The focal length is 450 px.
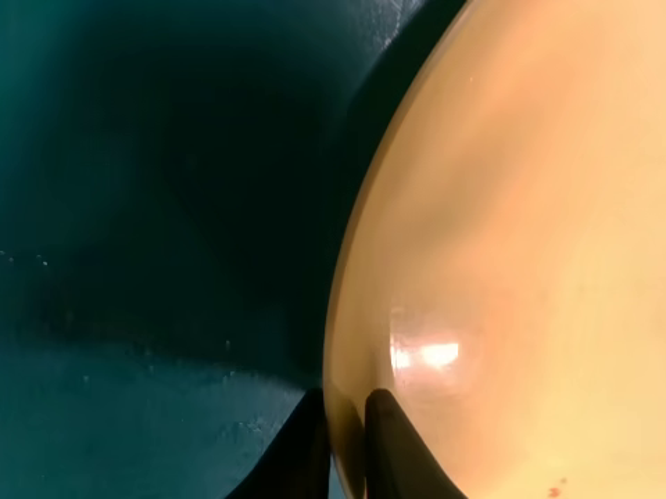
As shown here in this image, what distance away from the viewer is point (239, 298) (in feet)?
0.307

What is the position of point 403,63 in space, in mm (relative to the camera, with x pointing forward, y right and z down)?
(82, 13, -34)

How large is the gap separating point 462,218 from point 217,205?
0.157ft

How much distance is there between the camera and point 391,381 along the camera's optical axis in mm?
96

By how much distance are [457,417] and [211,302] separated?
0.196ft

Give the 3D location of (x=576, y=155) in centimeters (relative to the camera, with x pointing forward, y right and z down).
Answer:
(8.9, 4.9, -1.9)

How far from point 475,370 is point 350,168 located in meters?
0.052

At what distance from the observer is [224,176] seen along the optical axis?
3.35 inches

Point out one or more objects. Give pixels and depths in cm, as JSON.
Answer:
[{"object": "tray floor", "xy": [85, 208], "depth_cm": 8.5}, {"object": "yellow plate", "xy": [569, 250], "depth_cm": 9.4}]

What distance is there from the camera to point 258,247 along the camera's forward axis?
9.0 cm

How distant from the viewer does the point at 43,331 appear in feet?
0.305

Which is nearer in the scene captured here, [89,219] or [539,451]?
[89,219]

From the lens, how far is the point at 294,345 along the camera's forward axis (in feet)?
0.322

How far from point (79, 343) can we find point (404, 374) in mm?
68

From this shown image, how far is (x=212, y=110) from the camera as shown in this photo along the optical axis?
81 millimetres

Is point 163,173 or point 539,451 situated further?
point 539,451

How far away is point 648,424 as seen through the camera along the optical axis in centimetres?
11.1
